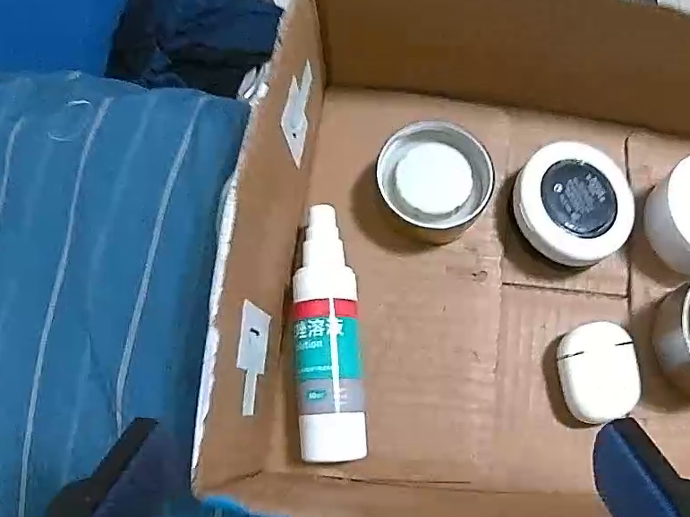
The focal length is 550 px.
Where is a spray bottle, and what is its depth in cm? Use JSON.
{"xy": [325, 285], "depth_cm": 27.6}
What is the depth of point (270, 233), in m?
0.258
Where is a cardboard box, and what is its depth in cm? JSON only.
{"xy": [479, 451], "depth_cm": 28.2}
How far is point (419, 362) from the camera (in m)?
0.296
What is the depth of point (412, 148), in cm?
30.4
